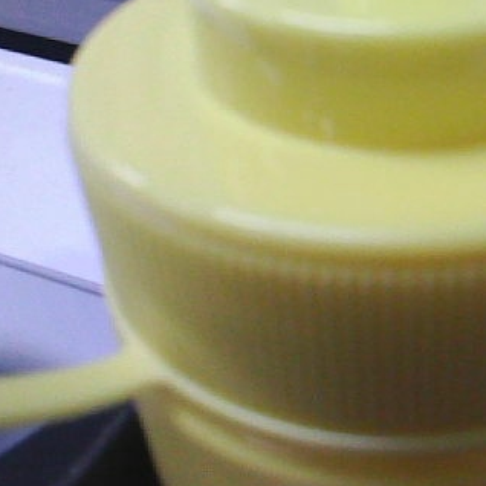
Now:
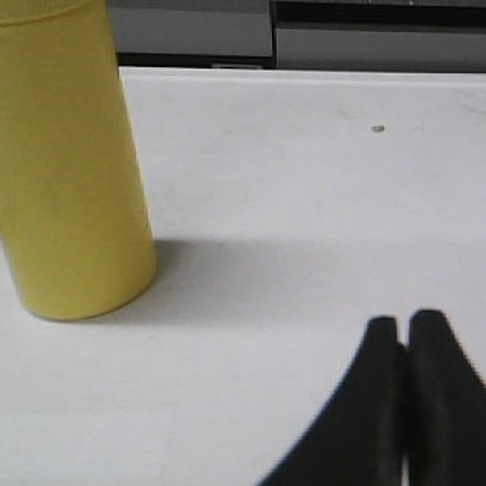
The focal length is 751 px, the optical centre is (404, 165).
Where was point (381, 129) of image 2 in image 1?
out of view
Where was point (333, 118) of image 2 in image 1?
out of view
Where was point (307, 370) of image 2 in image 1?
out of view
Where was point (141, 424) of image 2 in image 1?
out of view
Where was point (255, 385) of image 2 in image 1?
out of view
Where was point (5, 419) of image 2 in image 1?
out of view
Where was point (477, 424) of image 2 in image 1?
on the gripper
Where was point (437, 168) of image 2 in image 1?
out of view
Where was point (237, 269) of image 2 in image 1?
out of view
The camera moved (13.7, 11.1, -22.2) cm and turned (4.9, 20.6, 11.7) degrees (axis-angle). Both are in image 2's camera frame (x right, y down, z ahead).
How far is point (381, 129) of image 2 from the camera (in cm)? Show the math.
In image 1: out of view, so can't triangulate
Depth: about 50.6 cm
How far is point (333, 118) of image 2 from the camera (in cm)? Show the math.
In image 1: out of view, so can't triangulate
Depth: about 51.7 cm
